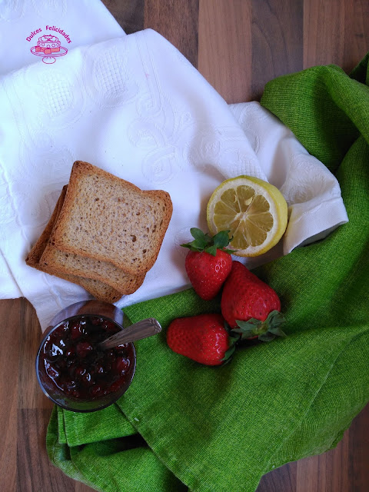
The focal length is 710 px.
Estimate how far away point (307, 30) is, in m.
0.64
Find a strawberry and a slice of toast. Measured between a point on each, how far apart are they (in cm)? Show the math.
Strawberry: at (250, 305), depth: about 55.2 cm
Slice of toast: at (111, 219), depth: about 57.4 cm
Offset across the image: about 12.9 cm
Depth offset = 57.4 - 55.2 = 2.2 cm
Total distance = sqrt(offset across the image^2 + depth offset^2) = sqrt(12.9^2 + 2.2^2) = 13.1 cm
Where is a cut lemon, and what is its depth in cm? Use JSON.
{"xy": [248, 214], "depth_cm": 56.7}
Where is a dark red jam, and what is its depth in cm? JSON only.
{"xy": [86, 359], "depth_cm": 55.1}
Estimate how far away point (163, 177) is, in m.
0.60
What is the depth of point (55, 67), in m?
0.59
